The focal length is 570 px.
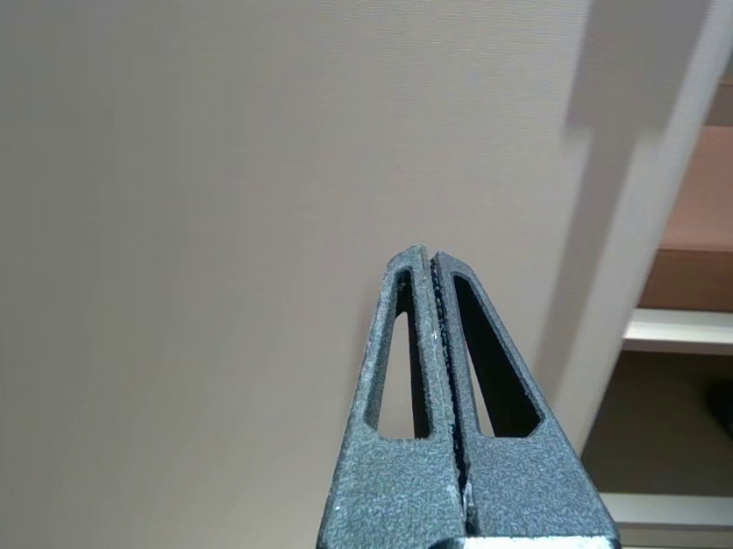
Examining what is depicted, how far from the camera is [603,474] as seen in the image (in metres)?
0.872

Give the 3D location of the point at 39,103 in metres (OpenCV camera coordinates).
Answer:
(-0.218, -0.114, 0.387)

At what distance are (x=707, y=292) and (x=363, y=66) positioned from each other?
1.659 ft

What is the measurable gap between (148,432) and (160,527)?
15.5 cm

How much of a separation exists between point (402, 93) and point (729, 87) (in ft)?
2.730

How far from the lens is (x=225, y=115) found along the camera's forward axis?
0.392 metres

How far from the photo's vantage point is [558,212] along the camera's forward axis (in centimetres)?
43.4

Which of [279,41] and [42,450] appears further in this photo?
[42,450]

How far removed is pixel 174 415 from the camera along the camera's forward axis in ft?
1.779

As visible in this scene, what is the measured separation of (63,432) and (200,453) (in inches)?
5.16

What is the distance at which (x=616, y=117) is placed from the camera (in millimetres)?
395

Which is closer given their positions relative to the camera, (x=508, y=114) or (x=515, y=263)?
(x=508, y=114)

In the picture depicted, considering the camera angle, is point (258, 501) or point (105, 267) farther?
point (258, 501)

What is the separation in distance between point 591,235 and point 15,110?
424 millimetres

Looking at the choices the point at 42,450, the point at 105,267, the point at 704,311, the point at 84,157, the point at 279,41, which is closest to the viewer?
the point at 279,41

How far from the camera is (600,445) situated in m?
0.914

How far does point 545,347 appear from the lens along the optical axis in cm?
50.6

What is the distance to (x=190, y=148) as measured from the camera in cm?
40.4

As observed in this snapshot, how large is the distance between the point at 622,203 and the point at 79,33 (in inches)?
15.48

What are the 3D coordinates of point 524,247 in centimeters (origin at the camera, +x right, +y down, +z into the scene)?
(12.6, -2.1, 45.1)

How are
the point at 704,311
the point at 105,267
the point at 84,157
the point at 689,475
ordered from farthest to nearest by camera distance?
the point at 689,475 > the point at 704,311 > the point at 105,267 > the point at 84,157

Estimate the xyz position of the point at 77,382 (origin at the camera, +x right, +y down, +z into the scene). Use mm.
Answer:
(-262, 98, 519)

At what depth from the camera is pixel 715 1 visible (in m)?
0.356
